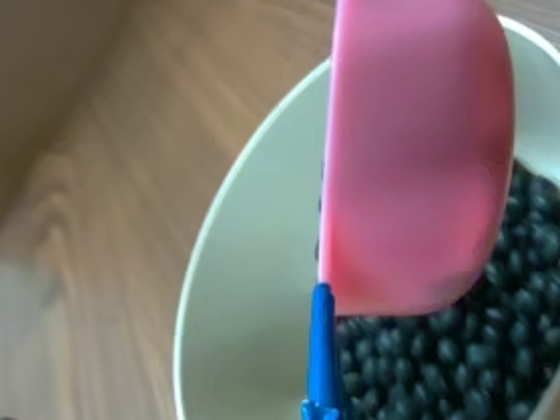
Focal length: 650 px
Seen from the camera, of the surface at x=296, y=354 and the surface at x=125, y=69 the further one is the surface at x=125, y=69.
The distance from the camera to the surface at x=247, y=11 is 578 mm.
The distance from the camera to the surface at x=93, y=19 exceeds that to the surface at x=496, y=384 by 671 mm.
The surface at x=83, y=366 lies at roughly 558 mm from the camera.
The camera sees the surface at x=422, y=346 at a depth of 220 mm.
